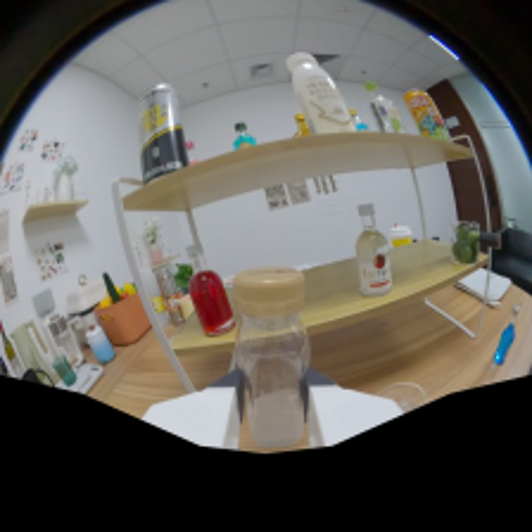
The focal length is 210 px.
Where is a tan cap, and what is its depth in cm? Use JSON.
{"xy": [260, 293], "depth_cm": 8.3}
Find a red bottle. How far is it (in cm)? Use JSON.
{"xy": [205, 286], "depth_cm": 20.3}
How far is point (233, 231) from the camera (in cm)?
200.6
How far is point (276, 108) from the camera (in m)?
1.705
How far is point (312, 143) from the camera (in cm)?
15.2
